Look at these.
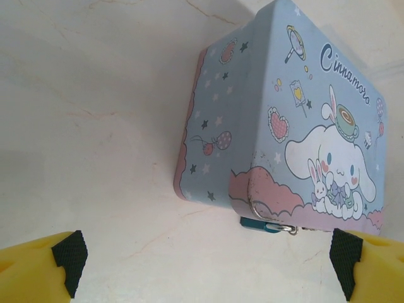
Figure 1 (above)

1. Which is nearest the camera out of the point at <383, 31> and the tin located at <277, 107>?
The tin located at <277, 107>.
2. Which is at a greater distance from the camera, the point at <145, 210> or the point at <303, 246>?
The point at <303, 246>.
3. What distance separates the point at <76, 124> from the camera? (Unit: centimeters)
About 14.1 centimetres.
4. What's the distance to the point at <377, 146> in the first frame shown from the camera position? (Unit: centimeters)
About 21.5 centimetres.
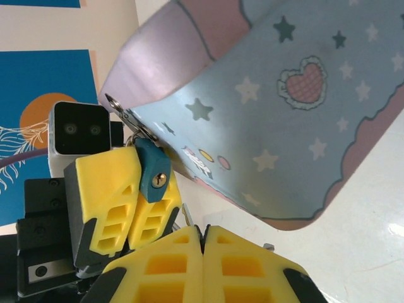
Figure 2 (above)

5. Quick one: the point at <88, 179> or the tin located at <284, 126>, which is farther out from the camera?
The point at <88, 179>.
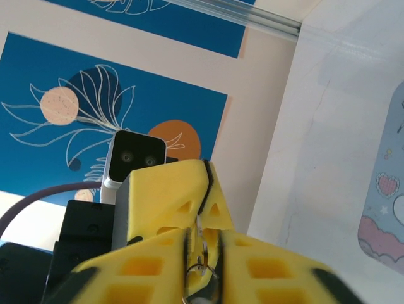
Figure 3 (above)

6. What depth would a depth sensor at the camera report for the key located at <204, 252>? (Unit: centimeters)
About 10.3 centimetres.
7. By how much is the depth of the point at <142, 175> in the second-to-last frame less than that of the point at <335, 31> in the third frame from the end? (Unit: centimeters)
22.7 centimetres.
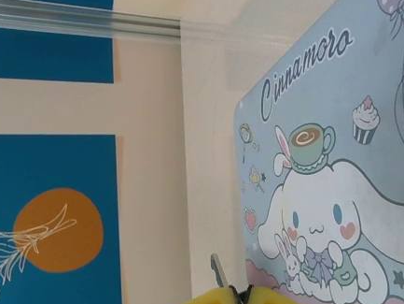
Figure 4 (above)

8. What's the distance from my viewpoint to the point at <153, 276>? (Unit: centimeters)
About 76.1 centimetres.
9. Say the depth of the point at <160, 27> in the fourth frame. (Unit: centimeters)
About 81.7 centimetres.
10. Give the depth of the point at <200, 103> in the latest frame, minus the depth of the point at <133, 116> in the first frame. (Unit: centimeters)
46.0 centimetres.
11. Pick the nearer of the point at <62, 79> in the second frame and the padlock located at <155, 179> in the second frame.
The padlock located at <155, 179> in the second frame.
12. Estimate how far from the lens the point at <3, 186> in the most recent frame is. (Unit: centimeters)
About 71.4 centimetres.
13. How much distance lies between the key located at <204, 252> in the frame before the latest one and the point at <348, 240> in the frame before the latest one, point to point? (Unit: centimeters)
About 26.0 centimetres.
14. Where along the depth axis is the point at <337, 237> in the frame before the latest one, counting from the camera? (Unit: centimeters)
About 30.7 centimetres.
